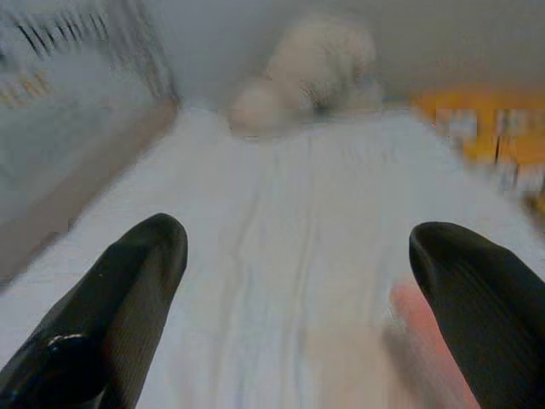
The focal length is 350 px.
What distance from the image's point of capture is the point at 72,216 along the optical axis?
59.8 cm

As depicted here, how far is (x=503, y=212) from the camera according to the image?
56.4cm

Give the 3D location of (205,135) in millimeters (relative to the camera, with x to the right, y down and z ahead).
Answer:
(-171, -173, 890)

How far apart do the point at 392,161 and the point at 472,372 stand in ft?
2.311

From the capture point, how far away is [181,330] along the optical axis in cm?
40.1

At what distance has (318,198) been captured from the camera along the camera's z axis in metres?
0.628

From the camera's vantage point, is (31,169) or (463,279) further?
(31,169)

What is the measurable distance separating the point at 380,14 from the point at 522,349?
3.347 ft

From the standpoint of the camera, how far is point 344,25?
86.8cm

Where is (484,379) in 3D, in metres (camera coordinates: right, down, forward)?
(0.043, 0.036, 0.070)

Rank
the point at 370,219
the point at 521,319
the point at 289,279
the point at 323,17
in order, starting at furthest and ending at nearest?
the point at 323,17 → the point at 370,219 → the point at 289,279 → the point at 521,319

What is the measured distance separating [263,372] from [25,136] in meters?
0.506

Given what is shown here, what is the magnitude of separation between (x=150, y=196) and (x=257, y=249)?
267mm

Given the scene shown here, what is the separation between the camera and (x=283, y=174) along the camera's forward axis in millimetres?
705

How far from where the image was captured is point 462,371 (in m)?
0.078

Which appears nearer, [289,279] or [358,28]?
[289,279]

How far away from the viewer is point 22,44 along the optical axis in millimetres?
568

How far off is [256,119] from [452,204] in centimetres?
48.9

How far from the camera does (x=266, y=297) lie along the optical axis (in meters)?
0.436

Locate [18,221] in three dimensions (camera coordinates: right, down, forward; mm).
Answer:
(-375, 28, 508)

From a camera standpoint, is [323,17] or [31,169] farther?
[323,17]

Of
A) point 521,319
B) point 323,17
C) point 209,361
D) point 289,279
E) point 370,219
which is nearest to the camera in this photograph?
point 521,319
